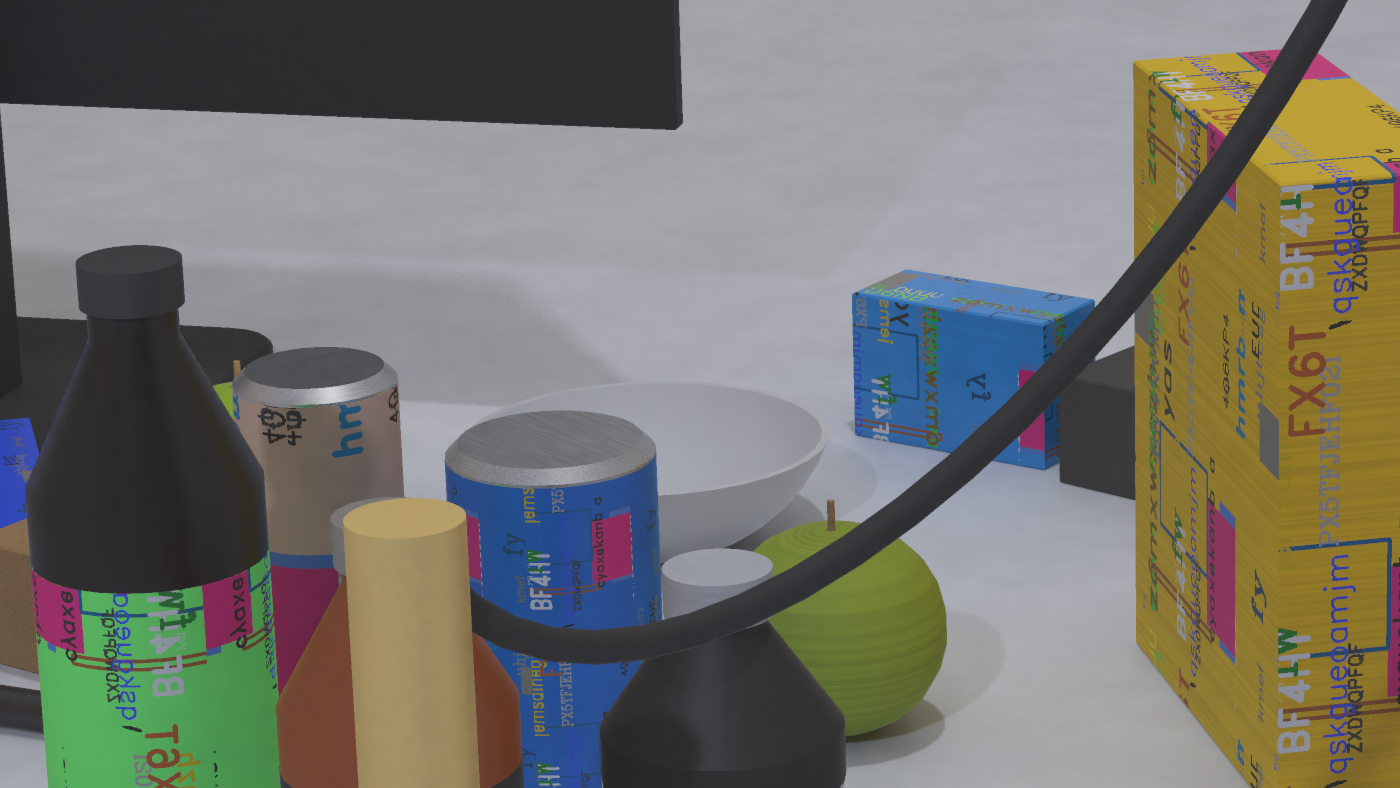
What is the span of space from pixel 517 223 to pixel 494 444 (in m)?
0.71

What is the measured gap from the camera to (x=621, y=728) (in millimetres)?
1270

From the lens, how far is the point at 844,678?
1.52 m

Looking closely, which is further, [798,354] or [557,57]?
[798,354]

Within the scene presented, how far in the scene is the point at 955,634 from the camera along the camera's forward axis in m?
1.64

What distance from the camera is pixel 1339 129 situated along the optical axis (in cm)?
146.6

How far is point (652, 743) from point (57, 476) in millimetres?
194

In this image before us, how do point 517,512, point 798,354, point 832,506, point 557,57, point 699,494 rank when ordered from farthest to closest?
point 798,354 → point 557,57 → point 699,494 → point 832,506 → point 517,512

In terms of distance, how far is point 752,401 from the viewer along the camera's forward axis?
1783 millimetres

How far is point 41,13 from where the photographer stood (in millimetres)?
1870

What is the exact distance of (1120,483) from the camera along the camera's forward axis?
176.9 centimetres

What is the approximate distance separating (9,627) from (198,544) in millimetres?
326

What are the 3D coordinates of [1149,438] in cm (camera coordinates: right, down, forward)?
(15.1, 1.5, 158.2)

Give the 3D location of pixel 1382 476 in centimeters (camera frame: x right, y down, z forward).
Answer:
(20.9, 2.5, 144.2)

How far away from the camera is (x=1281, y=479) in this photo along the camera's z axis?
1436 millimetres

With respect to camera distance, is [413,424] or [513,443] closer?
[513,443]

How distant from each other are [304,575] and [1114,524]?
0.37m
